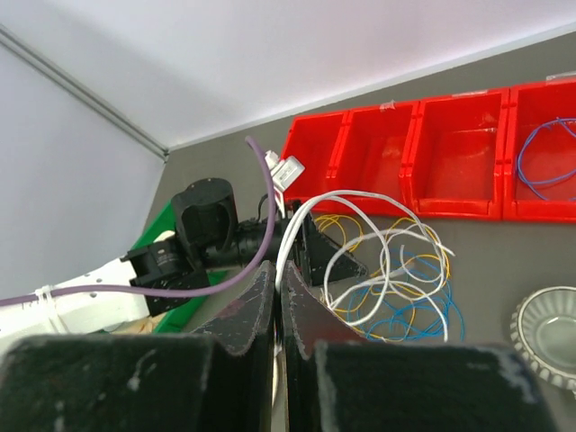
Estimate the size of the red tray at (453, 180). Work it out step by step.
True size ~ 18.0 cm
Edge pixels: (451, 216), (459, 95)
Size in pixels = sqrt((459 - 451)**2 + (216 - 95)**2) = 121 px
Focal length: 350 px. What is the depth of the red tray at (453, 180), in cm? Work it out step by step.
Distance = focal length * true size / size in pixels = 350 * 18.0 / 121 = 52.1 cm
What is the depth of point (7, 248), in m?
0.74
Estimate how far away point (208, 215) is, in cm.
38.3
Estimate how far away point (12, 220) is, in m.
0.76
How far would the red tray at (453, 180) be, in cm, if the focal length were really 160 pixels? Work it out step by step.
Distance = focal length * true size / size in pixels = 160 * 18.0 / 121 = 23.8 cm
